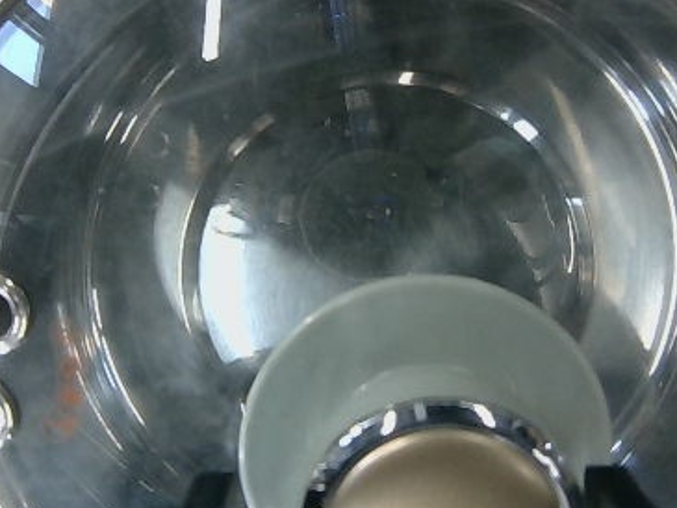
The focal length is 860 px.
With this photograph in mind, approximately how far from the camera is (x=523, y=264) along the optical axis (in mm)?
273

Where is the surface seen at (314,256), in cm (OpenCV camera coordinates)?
(-0.8, 0.1, 27.5)

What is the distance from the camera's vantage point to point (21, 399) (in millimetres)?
212

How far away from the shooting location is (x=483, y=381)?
14.2 centimetres

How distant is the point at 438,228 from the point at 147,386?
0.332 feet

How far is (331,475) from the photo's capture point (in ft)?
0.447

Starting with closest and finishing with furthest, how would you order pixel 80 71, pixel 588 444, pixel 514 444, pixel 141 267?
pixel 514 444, pixel 588 444, pixel 80 71, pixel 141 267

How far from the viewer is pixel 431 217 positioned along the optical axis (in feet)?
0.898

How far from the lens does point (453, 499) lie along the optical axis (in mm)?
133

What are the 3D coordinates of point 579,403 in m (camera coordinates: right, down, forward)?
(0.043, 0.026, 0.153)

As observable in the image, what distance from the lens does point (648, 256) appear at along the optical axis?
0.249 meters

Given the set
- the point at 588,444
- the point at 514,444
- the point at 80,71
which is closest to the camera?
the point at 514,444

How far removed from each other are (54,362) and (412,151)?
12.1 centimetres

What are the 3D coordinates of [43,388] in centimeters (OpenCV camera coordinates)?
(-7.4, 3.3, 21.9)

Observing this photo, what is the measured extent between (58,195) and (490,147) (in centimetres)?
12.8

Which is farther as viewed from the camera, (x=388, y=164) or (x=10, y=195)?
(x=388, y=164)

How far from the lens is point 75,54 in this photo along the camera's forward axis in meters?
0.187

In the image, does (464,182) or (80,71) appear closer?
(80,71)

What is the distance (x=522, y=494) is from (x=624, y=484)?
2.4cm

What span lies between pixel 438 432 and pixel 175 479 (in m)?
0.141

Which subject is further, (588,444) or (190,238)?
(190,238)

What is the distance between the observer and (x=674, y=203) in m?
0.238

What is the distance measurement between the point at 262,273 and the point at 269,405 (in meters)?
0.118
